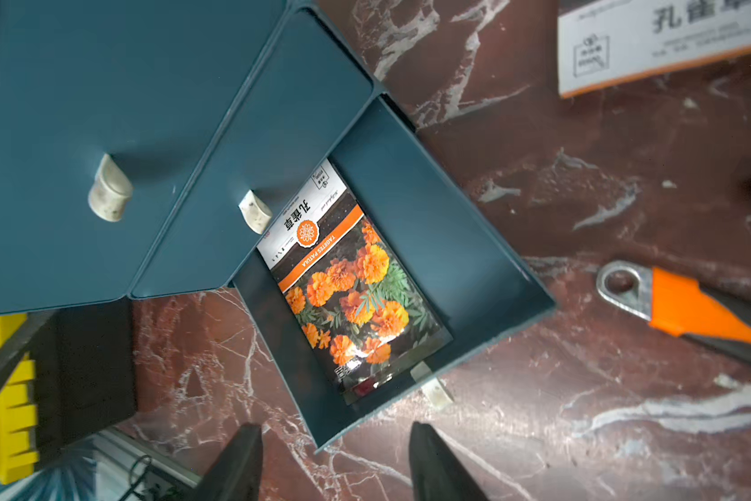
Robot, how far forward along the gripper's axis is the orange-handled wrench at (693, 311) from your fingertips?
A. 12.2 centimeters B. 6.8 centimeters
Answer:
B.
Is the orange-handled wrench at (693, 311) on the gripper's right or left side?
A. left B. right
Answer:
B.
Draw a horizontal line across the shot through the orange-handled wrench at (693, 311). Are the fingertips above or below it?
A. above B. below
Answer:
B.
